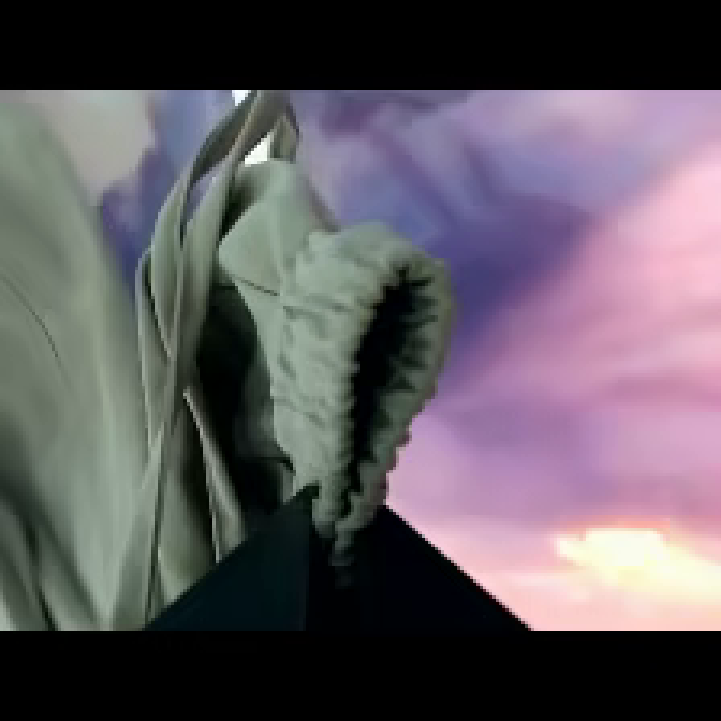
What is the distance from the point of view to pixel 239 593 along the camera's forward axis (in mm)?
113

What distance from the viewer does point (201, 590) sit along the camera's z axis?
114 mm

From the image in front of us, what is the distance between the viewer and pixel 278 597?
0.361ft

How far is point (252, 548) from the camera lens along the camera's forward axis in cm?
13.0

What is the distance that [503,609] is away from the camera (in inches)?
4.30

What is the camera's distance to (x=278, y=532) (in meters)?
0.129

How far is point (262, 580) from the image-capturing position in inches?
4.56
